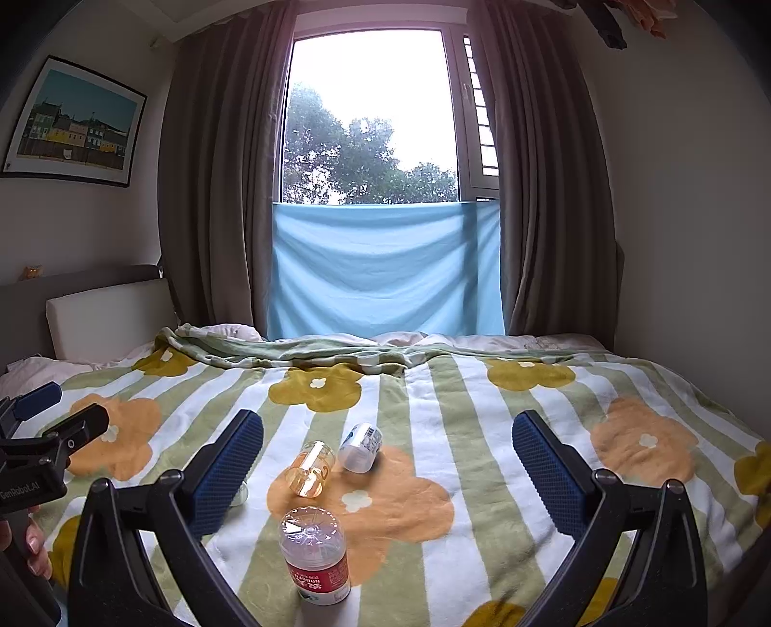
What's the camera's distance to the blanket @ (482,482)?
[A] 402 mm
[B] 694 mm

A

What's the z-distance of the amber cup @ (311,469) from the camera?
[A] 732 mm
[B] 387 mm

B

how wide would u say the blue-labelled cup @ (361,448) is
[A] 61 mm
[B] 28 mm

A

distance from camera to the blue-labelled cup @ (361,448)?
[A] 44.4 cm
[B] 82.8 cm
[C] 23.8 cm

A

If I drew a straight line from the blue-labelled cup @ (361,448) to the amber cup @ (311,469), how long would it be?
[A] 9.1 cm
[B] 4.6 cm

A

